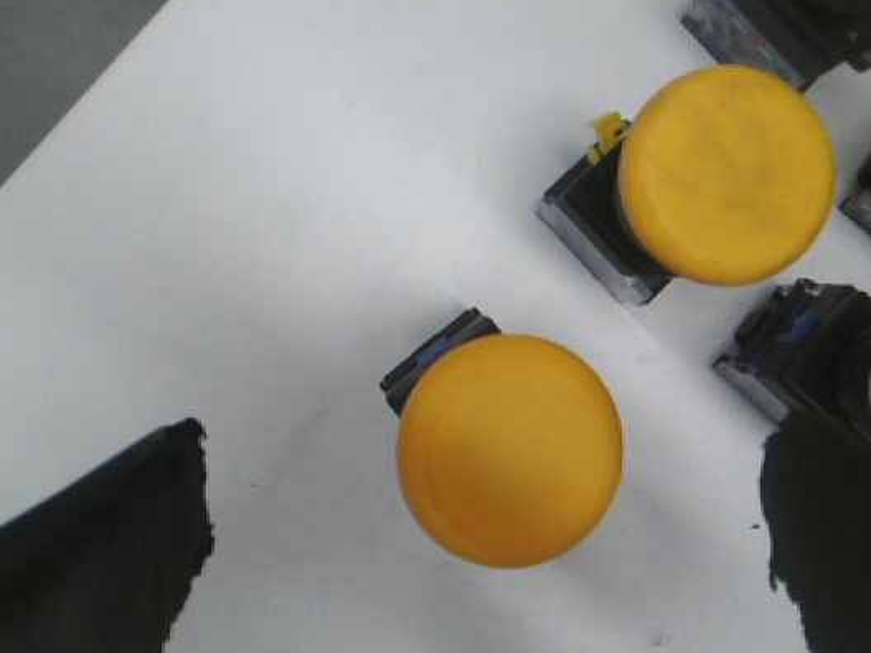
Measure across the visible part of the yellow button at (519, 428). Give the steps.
Real size ≈ 3.8 cm
Edge pixels: (413, 514), (593, 369)
Size in pixels = √((593 − 413)² + (514 − 369)²) = 231 px
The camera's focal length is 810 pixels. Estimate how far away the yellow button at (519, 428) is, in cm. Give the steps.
Depth = focal length × real size / size in pixels = 810 × 3.8 / 231 = 13.3 cm
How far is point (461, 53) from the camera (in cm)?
20.9
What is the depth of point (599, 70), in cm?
21.4
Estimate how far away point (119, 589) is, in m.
0.080
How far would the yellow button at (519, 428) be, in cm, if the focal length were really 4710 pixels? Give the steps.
Depth = focal length × real size / size in pixels = 4710 × 3.8 / 231 = 77.5 cm
